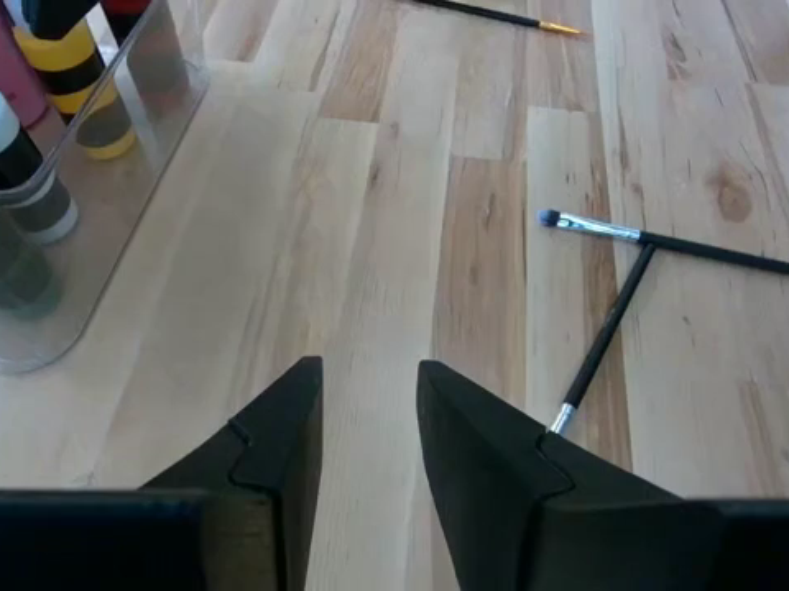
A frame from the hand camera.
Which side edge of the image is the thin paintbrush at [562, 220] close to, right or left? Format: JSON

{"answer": "right"}

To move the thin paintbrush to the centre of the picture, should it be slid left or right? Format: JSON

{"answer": "left"}

